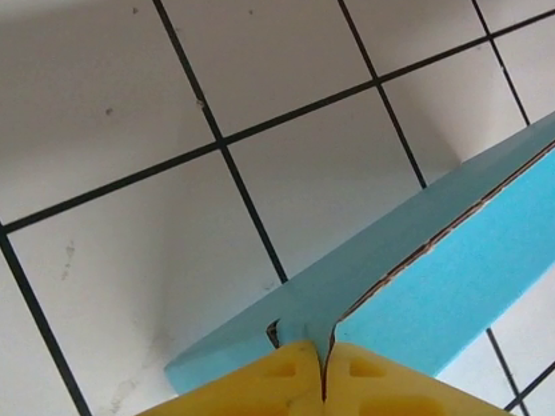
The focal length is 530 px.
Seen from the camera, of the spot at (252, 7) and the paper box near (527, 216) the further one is the spot at (252, 7).
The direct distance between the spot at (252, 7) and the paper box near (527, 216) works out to 186 mm.
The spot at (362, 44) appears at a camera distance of 291 mm.
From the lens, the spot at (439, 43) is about 313 mm away.
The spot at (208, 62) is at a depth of 255 mm.
